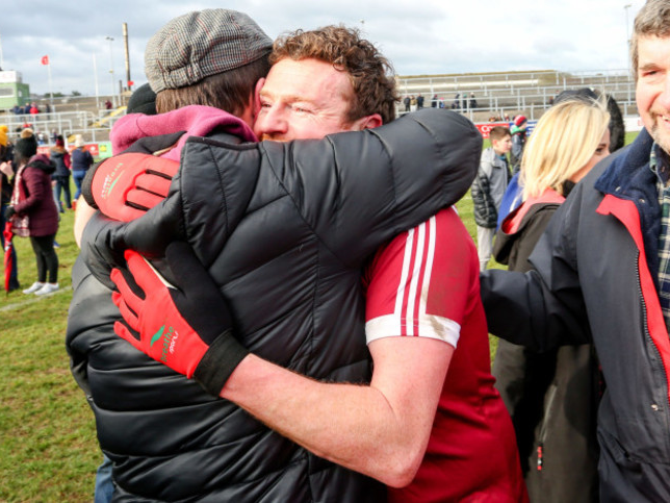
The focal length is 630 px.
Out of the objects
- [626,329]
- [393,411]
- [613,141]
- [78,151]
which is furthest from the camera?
[78,151]

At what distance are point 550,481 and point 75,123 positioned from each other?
137ft

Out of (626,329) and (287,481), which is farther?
(626,329)

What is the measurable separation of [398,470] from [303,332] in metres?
0.34

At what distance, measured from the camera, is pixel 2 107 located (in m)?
51.6

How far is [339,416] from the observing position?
1.23 meters

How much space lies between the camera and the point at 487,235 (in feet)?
26.5

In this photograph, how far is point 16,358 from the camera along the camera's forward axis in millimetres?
6604

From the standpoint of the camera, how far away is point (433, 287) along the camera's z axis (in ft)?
4.41

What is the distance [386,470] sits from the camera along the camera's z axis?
124cm

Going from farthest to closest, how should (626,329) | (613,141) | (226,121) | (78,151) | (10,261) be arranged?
(78,151) → (10,261) → (613,141) → (626,329) → (226,121)

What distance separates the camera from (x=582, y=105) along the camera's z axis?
11.0ft

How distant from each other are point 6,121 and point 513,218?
45.2m

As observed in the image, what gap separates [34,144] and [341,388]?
899cm

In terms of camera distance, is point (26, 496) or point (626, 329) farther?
point (26, 496)

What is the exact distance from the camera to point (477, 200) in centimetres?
808

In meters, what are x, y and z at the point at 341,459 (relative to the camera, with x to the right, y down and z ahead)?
(0.01, 0.41, 1.25)

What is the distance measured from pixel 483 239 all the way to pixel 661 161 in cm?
633

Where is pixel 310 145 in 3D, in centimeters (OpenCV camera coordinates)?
(-5, -23, 133)

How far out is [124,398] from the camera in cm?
140

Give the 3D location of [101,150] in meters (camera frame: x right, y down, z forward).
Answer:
(-11.20, -4.84, 30.06)

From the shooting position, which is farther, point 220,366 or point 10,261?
point 10,261

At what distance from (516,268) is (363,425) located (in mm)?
1934
